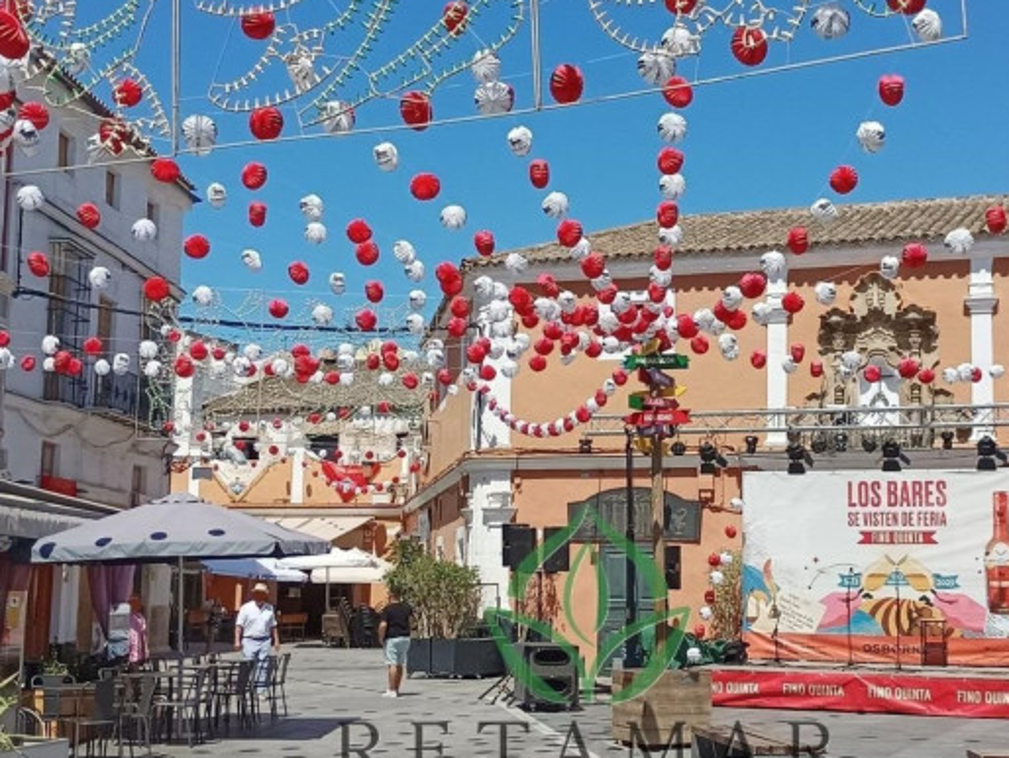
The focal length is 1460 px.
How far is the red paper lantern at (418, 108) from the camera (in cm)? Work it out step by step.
Opposite edges: (415, 90), (416, 130)
True size ≈ 25.3 cm
Apparent size = √((416 − 415)² + (130 − 90)²) = 40 px
Distance = focal length × true size ÷ apparent size = 1460 × 25.3 ÷ 40 = 923.5 cm
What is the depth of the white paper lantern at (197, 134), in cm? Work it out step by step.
Opposite edges: (199, 114), (199, 153)
True size ≈ 25.9 cm
Apparent size = 153 − 114 = 39 px
Distance = focal length × true size ÷ apparent size = 1460 × 25.9 ÷ 39 = 969.6 cm
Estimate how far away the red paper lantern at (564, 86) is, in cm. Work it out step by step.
Opposite edges: (566, 63), (566, 104)
True size ≈ 25.3 cm
Apparent size = 104 − 63 = 41 px
Distance = focal length × true size ÷ apparent size = 1460 × 25.3 ÷ 41 = 900.9 cm
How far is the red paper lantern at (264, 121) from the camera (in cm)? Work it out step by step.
Opposite edges: (248, 123), (283, 123)
True size ≈ 22.8 cm
Apparent size = 283 − 248 = 35 px
Distance = focal length × true size ÷ apparent size = 1460 × 22.8 ÷ 35 = 951.1 cm
